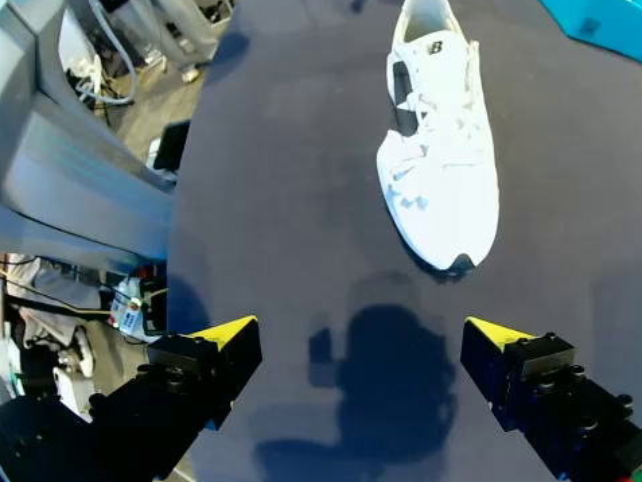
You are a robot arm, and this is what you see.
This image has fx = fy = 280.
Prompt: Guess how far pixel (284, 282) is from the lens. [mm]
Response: 286 mm

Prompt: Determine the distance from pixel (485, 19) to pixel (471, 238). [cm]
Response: 40 cm

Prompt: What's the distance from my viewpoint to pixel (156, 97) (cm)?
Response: 159 cm

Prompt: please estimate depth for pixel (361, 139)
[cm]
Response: 30 cm

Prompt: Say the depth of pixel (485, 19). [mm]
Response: 295 mm

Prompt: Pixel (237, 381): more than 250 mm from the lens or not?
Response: no

